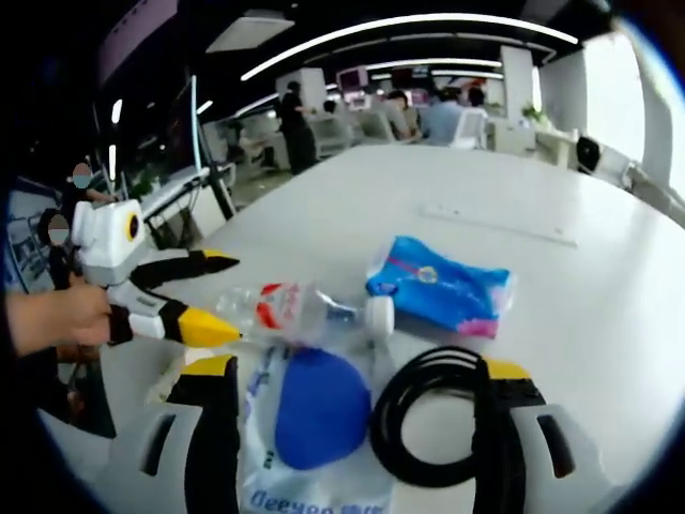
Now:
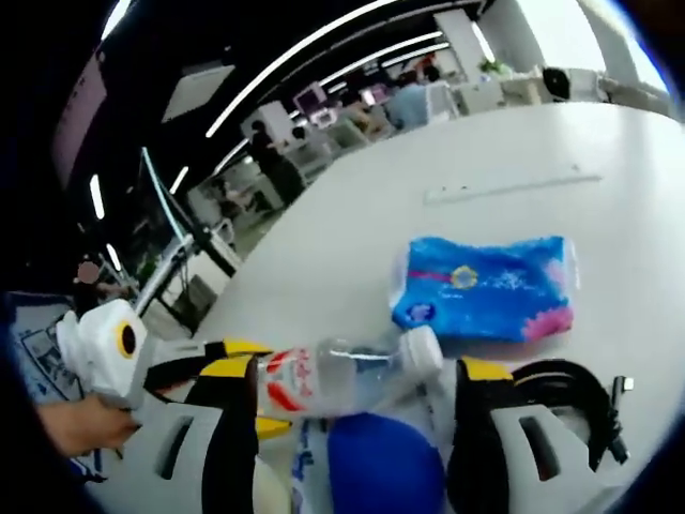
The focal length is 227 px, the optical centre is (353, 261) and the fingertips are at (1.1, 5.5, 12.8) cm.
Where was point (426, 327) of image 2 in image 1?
[389, 299]
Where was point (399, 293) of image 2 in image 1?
[376, 270]
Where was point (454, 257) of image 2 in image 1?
[425, 258]
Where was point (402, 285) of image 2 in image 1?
[381, 265]
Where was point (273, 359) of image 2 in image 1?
[266, 286]
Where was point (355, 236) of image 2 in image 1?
[353, 218]
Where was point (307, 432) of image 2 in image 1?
[271, 357]
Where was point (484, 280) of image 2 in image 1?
[442, 281]
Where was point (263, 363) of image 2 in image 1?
[257, 288]
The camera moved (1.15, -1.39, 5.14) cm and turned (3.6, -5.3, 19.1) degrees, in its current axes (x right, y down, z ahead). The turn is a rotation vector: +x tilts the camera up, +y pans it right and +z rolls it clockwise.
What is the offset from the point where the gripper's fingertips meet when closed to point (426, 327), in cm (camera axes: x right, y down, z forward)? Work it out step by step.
Same point in image 1: (389, 299)
Lens distortion: too large to triangulate
Depth by eye ≈ 12.6 cm
Right of the camera ≈ 4.3 cm
Down from the camera ≈ 3.9 cm
Offset = (right, down, depth) - fingertips = (4.3, 3.9, 12.6) - (1.1, 5.5, 12.8) = (3.2, -1.6, -0.2) cm
Between the fingers? maybe
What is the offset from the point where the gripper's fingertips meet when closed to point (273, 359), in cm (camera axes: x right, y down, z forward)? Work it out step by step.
Same point in image 1: (266, 286)
Lens distortion: too large to triangulate
Depth by eye ≈ 14.4 cm
Right of the camera ≈ -5.7 cm
Down from the camera ≈ 7.0 cm
Offset = (right, down, depth) - fingertips = (-5.7, 7.0, 14.4) - (1.1, 5.5, 12.8) = (-6.8, 1.5, 1.6) cm
Between the fingers? no
